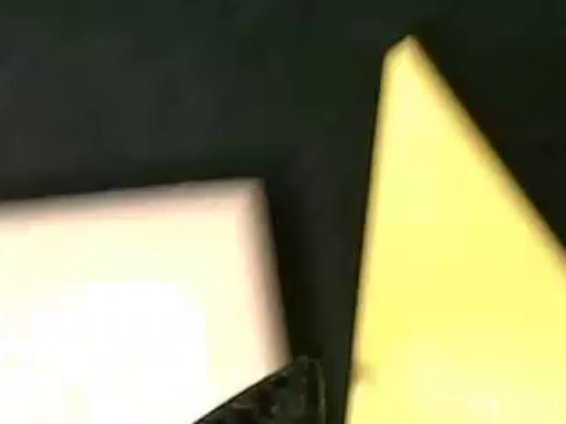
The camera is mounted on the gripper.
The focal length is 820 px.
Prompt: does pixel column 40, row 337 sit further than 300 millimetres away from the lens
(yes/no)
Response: no

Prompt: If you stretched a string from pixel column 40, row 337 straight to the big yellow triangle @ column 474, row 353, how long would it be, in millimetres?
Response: Roughly 72 millimetres in a straight line.

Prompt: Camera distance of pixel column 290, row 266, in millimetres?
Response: 130 millimetres from the camera.

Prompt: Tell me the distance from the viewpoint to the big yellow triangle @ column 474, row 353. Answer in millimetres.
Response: Estimated at 130 millimetres.

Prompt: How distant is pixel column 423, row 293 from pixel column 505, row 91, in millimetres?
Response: My estimate is 34 millimetres.

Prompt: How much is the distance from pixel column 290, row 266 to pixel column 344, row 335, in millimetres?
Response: About 15 millimetres, straight-line.

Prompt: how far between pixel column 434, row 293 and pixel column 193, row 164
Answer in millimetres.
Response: ~42 millimetres

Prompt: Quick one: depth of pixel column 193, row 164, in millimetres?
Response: Approximately 127 millimetres.

